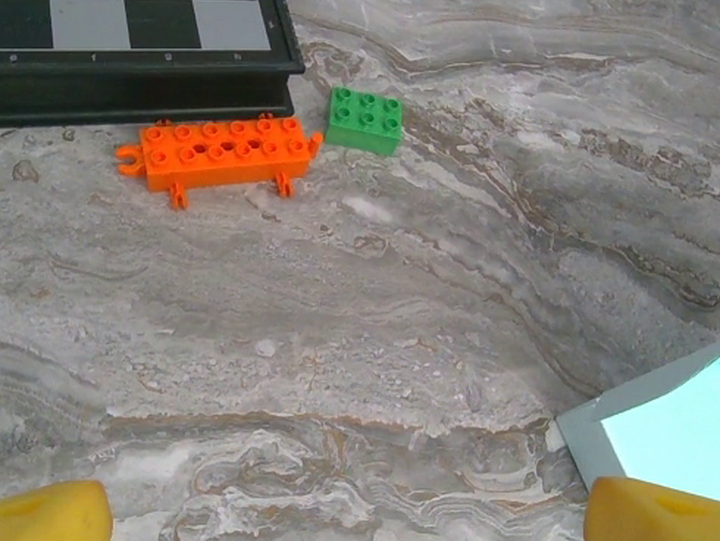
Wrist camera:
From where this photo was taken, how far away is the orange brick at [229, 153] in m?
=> 0.339 m
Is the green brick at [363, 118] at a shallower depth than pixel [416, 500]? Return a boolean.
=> false
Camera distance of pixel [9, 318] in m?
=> 0.283 m
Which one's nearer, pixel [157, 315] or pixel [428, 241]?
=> pixel [157, 315]
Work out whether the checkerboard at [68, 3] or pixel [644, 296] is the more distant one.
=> pixel [644, 296]
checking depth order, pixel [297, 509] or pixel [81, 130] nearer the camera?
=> pixel [297, 509]
